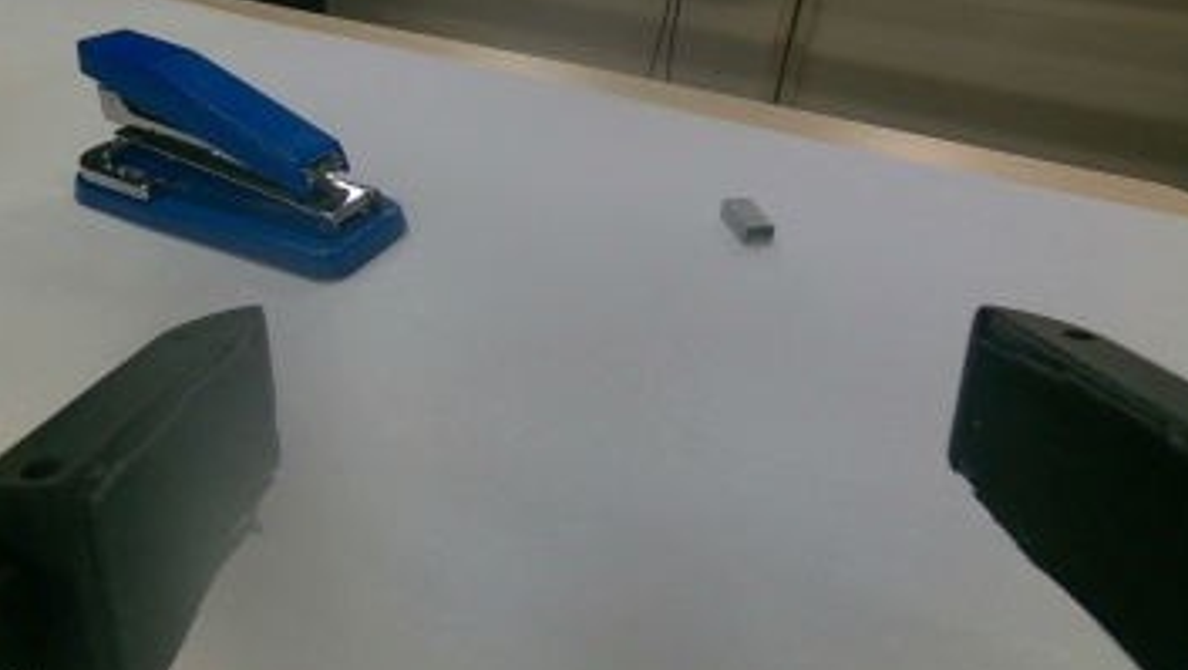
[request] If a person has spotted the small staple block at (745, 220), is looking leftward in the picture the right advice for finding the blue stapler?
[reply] yes
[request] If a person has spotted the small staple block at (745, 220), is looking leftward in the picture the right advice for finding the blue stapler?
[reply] yes
